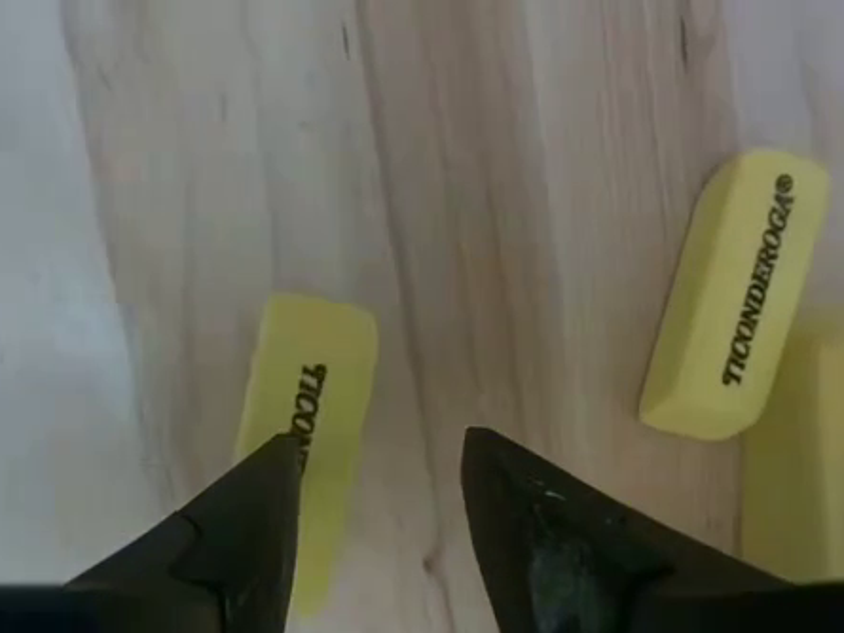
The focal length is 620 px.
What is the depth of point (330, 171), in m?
0.12
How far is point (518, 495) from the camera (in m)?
0.08
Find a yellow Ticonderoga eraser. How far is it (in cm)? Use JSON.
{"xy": [759, 211], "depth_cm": 12.4}
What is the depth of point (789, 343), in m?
0.13
